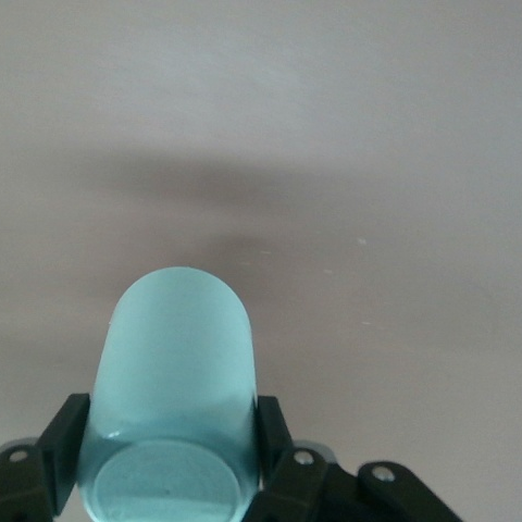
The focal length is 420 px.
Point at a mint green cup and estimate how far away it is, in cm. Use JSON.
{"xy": [169, 451], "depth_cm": 11.9}
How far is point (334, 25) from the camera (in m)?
0.315
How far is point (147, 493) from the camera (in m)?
0.125
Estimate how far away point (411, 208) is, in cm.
35.7
